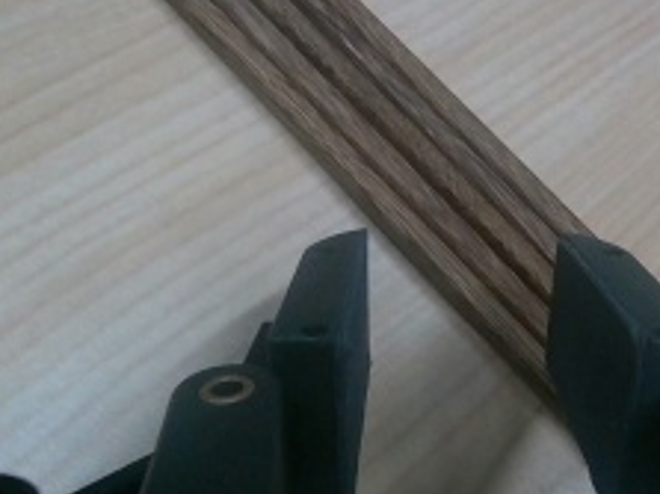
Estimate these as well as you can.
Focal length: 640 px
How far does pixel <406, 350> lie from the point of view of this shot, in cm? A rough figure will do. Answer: ~12 cm.
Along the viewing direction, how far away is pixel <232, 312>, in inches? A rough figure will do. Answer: ~5 in.
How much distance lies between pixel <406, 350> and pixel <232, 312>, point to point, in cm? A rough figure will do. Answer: ~3 cm.
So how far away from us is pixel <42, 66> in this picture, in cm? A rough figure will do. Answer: ~15 cm.
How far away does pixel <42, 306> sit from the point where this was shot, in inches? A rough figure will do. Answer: ~5 in.
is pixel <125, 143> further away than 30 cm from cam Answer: No.
